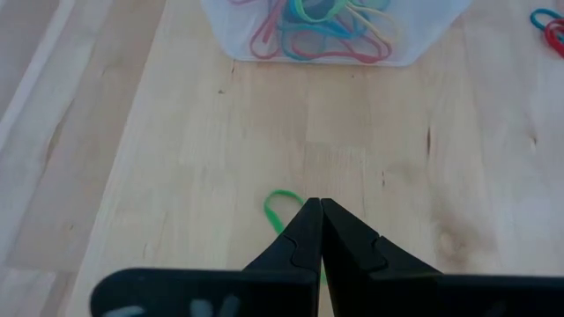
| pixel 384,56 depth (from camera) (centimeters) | 24 |
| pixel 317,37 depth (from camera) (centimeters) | 24 |
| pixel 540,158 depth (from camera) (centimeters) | 22 |
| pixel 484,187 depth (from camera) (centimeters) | 21 |
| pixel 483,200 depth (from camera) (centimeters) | 21 |
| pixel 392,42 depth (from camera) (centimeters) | 25 |
